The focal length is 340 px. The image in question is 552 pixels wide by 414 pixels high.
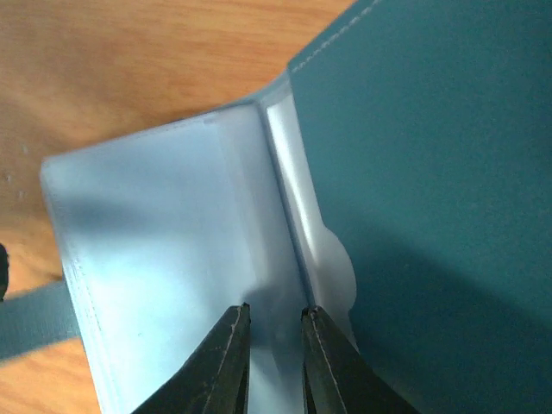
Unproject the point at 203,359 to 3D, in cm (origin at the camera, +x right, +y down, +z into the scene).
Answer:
(-1.3, 2.9, 6.4)

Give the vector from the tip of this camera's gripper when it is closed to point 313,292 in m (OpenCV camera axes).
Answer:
(0.010, -0.010, -0.002)

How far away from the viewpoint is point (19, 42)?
12.2 cm

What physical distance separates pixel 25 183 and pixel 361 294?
0.413 feet

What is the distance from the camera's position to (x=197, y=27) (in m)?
0.10

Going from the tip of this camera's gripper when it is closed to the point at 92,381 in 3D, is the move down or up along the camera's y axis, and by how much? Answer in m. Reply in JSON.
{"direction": "down", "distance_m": 0.032}

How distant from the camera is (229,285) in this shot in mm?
93

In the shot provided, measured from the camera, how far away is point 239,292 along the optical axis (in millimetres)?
93

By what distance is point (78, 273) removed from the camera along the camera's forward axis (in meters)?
0.10

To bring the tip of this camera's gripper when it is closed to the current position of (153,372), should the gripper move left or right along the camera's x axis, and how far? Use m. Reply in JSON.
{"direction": "left", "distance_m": 0.035}

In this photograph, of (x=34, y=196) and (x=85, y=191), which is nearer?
(x=85, y=191)

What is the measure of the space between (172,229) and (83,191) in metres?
0.03

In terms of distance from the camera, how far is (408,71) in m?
0.06

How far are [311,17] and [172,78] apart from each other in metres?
0.05

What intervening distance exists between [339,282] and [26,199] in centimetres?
11.9

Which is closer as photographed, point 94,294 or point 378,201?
point 378,201

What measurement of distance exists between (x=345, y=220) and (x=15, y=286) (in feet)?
0.43

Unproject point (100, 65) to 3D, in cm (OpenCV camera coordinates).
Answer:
(-5.9, -4.7, 11.4)

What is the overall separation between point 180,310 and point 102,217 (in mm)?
35

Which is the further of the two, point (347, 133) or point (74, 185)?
point (74, 185)

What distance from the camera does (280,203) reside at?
0.09m

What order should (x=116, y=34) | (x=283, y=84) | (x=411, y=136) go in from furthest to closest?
(x=116, y=34), (x=283, y=84), (x=411, y=136)

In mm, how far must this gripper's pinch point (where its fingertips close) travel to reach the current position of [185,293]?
27

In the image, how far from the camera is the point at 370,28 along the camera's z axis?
0.211ft

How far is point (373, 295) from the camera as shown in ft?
0.26

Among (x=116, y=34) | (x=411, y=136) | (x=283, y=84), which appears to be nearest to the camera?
(x=411, y=136)

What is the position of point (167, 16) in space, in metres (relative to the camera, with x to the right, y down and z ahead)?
(-0.034, -0.060, 0.107)
